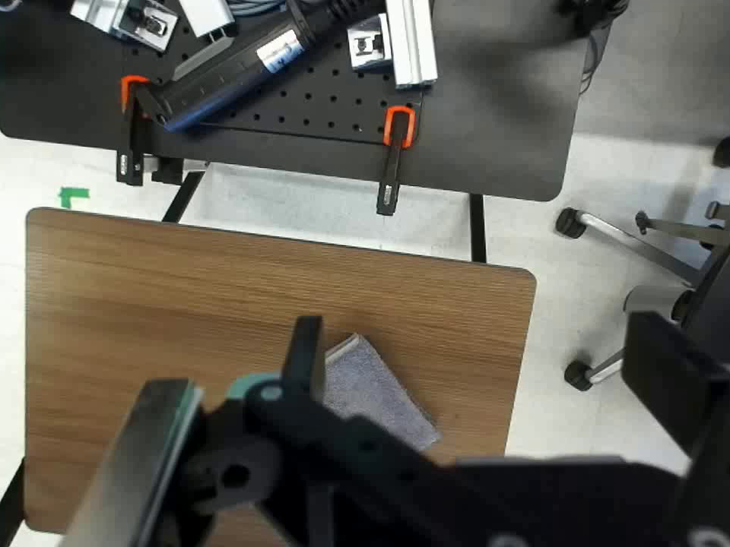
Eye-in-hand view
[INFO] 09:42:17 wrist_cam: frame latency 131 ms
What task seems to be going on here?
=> A gripper seems to be positioned over a folded grey cloth, perhaps to pick it up.
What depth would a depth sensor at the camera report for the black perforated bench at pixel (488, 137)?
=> 24.1 in.
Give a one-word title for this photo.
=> Workspace
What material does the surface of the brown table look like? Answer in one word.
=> Wood
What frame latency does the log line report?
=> 131 ms
